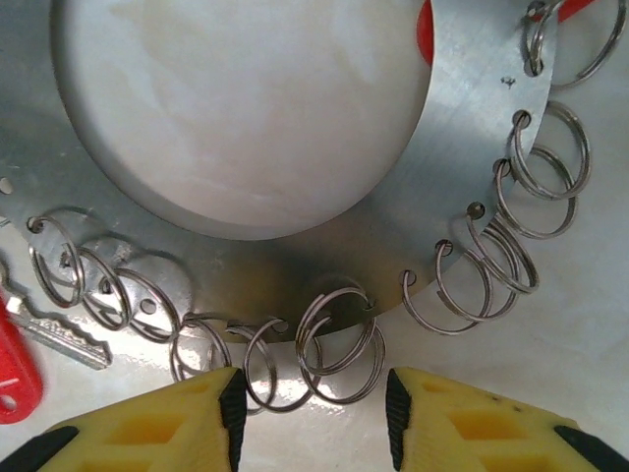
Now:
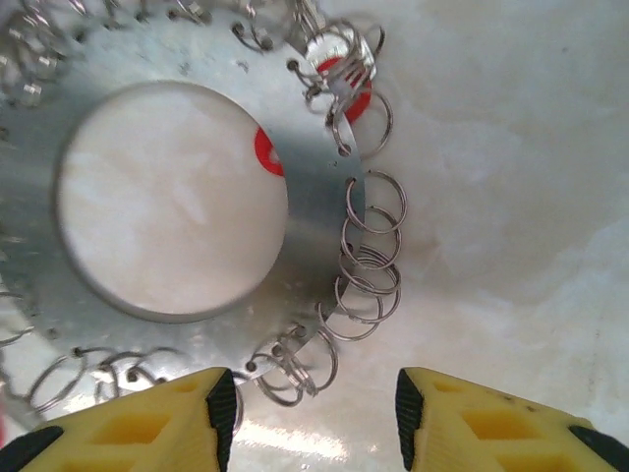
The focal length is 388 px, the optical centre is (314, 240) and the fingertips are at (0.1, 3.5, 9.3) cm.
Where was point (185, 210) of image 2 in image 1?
[347, 60]
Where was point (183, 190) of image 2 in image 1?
[347, 27]
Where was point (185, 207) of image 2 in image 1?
[347, 55]
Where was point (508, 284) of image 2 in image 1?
out of view
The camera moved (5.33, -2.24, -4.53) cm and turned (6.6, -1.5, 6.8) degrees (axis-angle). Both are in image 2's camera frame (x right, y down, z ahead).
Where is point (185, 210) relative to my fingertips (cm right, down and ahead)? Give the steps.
Match in image 1: (347, 60)
Lens distortion: small
With the camera's turn undone = (347, 60) rotated by (-6.6, 1.5, -6.8) degrees = (337, 108)
Shift in x = 337 − 185 = 152 px
Pixels from centre = 337 − 314 = 23 px
Depth = (focal length × move right − pixels from centre × move ahead) / shift = (388 × 5.33 − 23 × (-4.53)) / 152 = (2068.04 − (-104.19)) / 152 = 2172.23 / 152 = 14.3 cm
Right of the camera = (x − centre x) × depth / focal length = (185 − 314) × 14.3 / 388 = -4.8 cm
Down from the camera = (y − centre y) × depth / focal length = (210 − 240) × 14.3 / 388 = -1.1 cm
From the fingertips = (right, down, depth) − fingertips = (-4.8, -1.1, 14.3) − (0.1, 3.5, 9.3) = (-4.9, -4.6, 5.0) cm
Between the fingers? no
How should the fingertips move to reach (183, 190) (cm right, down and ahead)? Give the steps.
Match in image 1: (347, 27)
Lens distortion: small
With the camera's turn undone = (347, 27) rotated by (-6.6, 1.5, -6.8) degrees = (334, 79)
Shift in x = 334 − 183 = 151 px
Pixels from centre = 334 − 314 = 20 px
Depth = (focal length × move right − pixels from centre × move ahead) / shift = (388 × 5.33 − 20 × (-4.53)) / 151 = (2068.04 − (-90.6)) / 151 = 2158.64 / 151 = 14.3 cm
Right of the camera = (x − centre x) × depth / focal length = (183 − 314) × 14.3 / 388 = -4.8 cm
Down from the camera = (y − centre y) × depth / focal length = (190 − 240) × 14.3 / 388 = -1.8 cm
From the fingertips = (right, down, depth) − fingertips = (-4.8, -1.8, 14.3) − (0.1, 3.5, 9.3) = (-4.9, -5.3, 5.0) cm
Between the fingers? no
